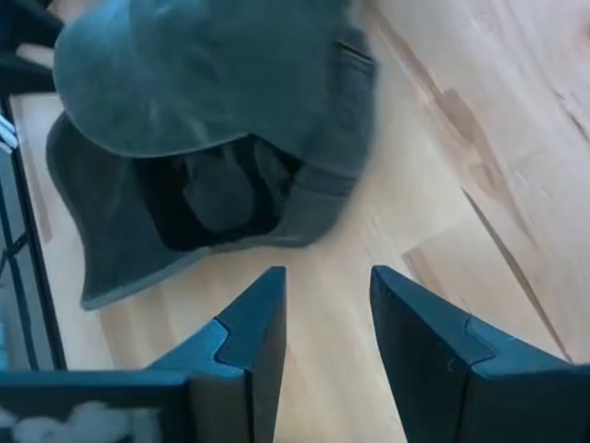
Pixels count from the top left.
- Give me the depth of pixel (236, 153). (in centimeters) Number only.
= 25.4
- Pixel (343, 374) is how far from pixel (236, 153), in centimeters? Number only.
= 14.8
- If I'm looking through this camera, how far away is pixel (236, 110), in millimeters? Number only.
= 198
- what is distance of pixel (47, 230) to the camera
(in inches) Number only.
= 15.8
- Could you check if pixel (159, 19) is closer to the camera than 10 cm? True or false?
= false
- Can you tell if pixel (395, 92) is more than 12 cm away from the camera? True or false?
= true
